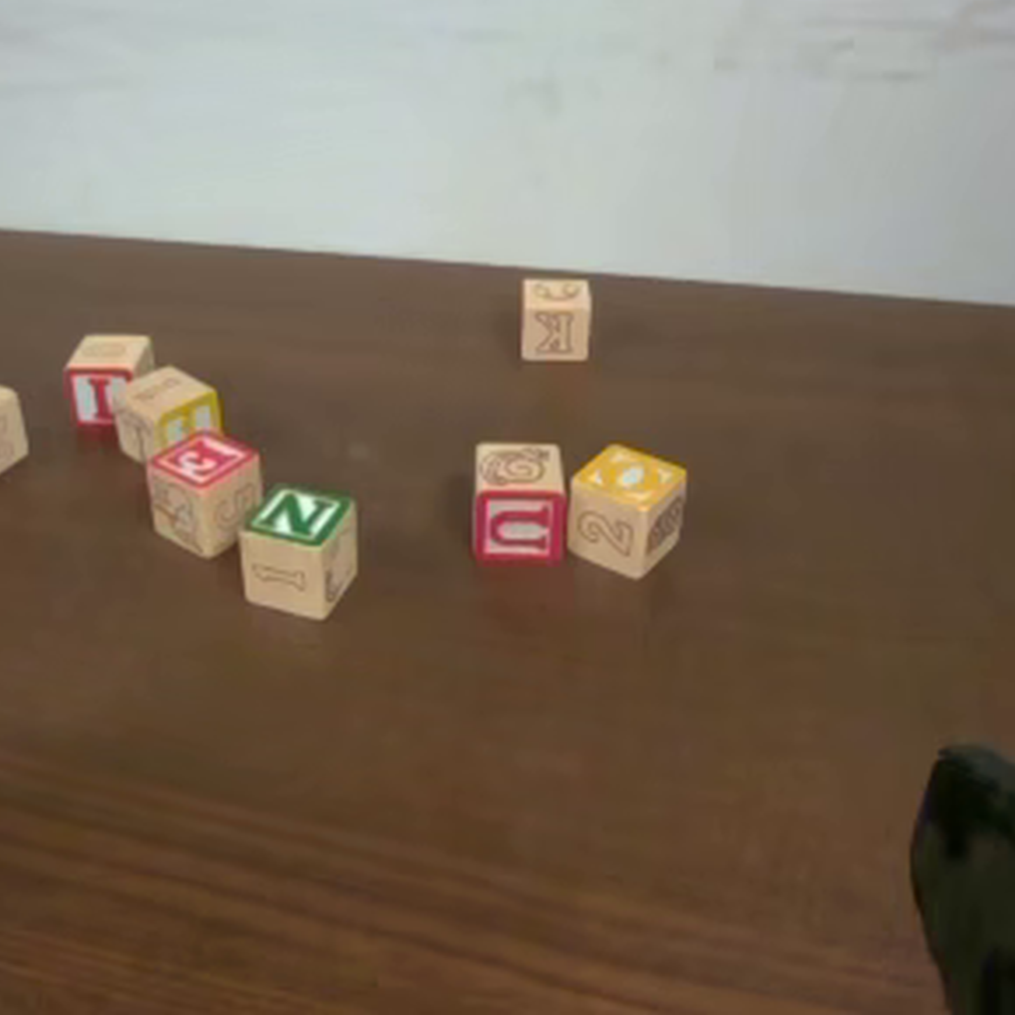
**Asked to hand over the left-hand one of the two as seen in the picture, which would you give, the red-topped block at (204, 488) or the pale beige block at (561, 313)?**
the red-topped block

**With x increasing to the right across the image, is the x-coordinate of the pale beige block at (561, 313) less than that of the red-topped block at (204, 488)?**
no

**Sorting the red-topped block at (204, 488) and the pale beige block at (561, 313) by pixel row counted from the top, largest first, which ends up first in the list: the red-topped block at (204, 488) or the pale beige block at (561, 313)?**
the red-topped block

